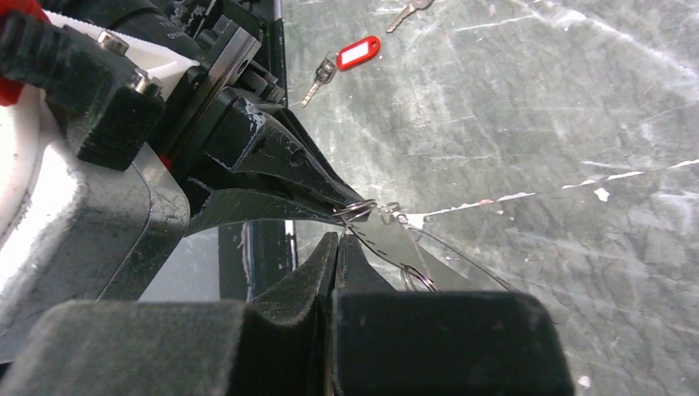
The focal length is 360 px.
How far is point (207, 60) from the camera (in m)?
0.113
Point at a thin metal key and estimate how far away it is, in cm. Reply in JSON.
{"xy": [326, 70], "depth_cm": 35.9}
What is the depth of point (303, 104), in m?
0.372
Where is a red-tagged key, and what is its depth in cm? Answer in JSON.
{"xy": [358, 53], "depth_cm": 33.6}
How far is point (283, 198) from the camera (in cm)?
16.3
